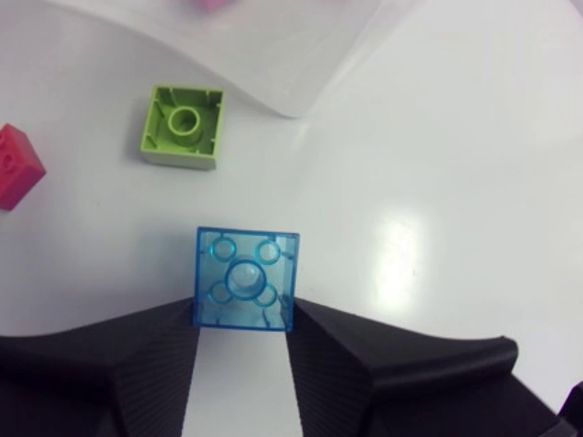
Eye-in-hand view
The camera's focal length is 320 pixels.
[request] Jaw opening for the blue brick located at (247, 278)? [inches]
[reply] 1.2
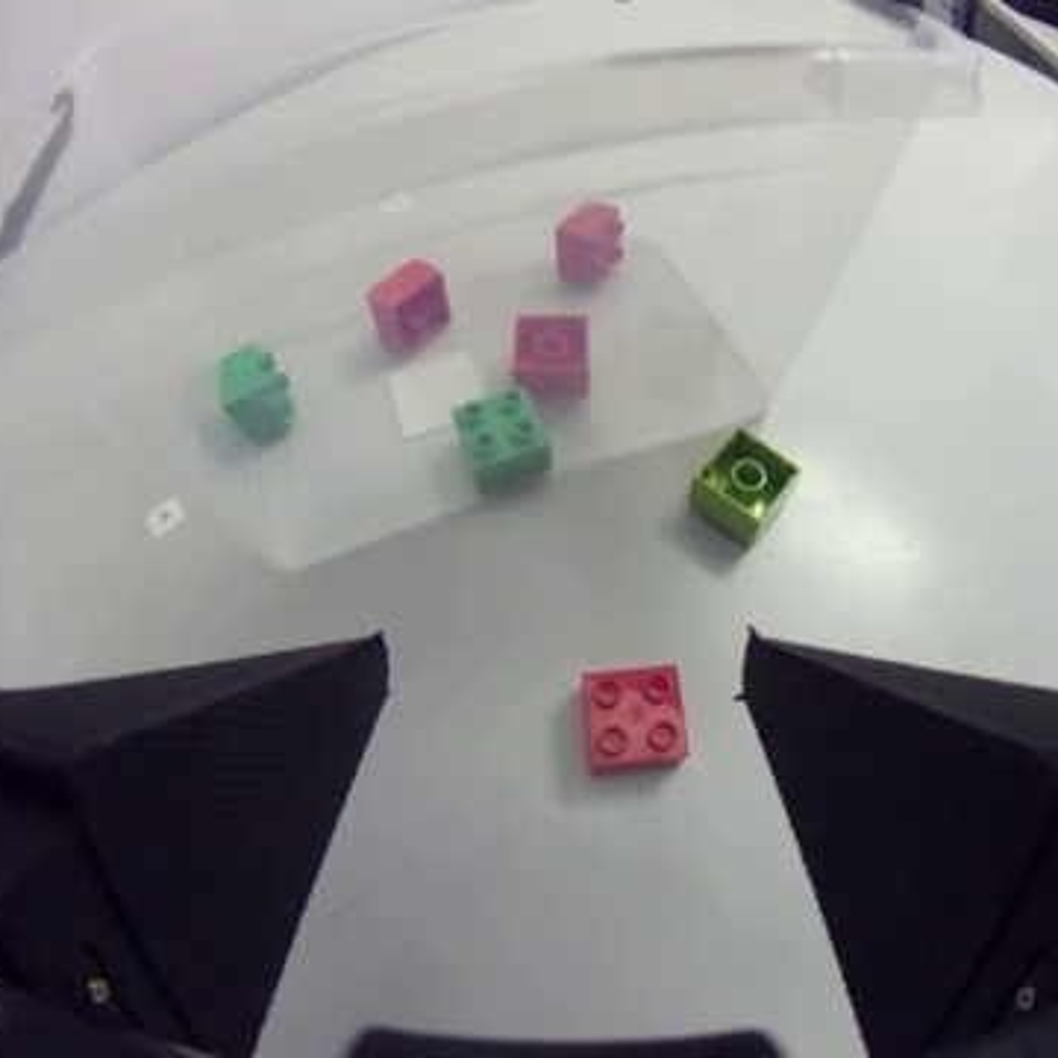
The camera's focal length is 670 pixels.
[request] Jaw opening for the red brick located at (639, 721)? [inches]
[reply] 1.3
